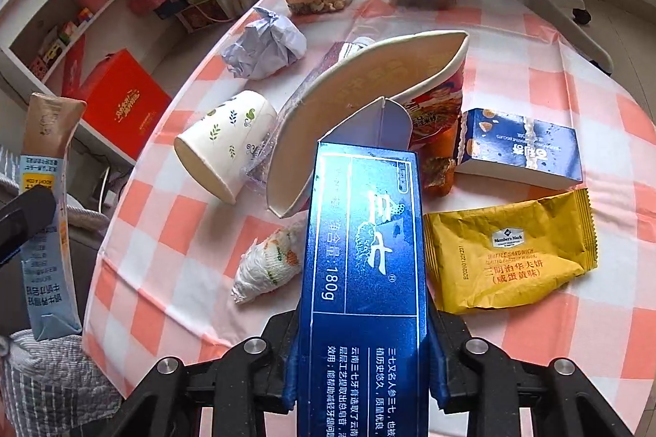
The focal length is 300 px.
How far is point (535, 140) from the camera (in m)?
0.196
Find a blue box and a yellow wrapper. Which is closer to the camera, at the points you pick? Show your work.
Blue box: pixel (363, 365), depth ≈ 8.2 cm
Yellow wrapper: pixel (508, 256), depth ≈ 18.4 cm
Comparison: 8.2 < 18.4
Answer: blue box
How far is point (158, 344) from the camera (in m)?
0.216
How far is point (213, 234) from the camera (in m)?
0.246
